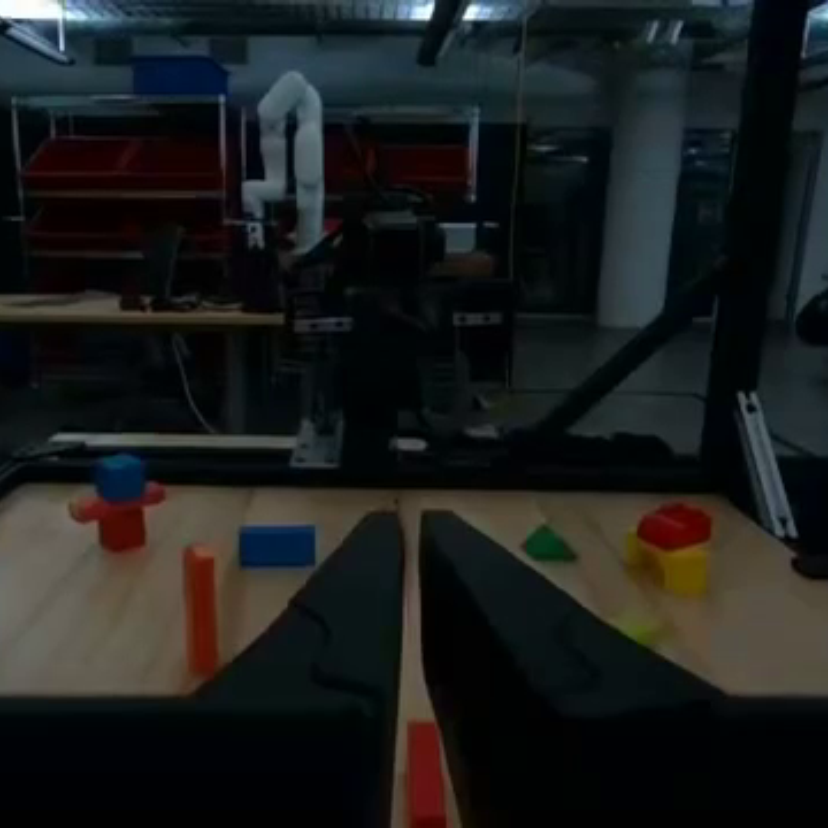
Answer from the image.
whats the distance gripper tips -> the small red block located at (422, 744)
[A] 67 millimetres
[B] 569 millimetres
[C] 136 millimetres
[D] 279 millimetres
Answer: [D]
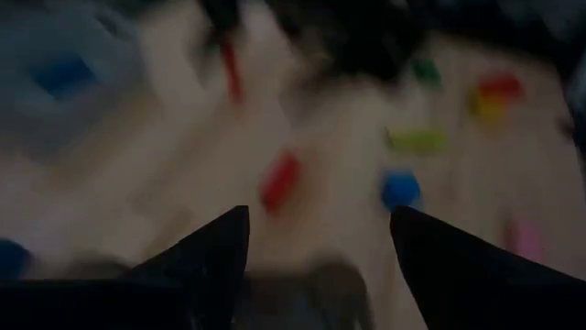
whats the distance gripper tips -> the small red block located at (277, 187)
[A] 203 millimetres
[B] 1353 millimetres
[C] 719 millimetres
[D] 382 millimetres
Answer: [A]
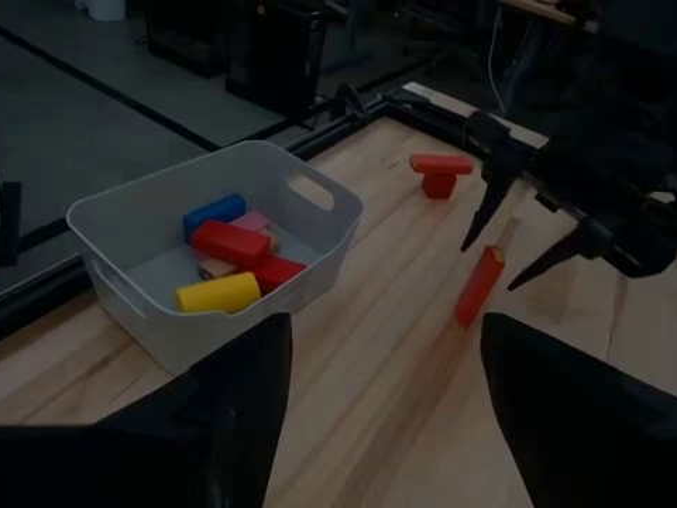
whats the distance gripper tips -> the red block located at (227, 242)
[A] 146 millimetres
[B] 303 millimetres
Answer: [B]
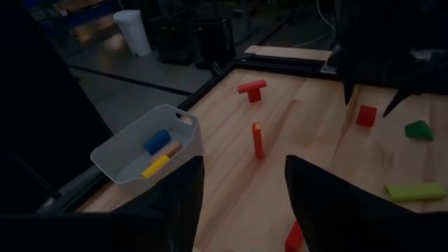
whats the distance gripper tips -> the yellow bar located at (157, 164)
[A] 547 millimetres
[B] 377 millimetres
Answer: [B]
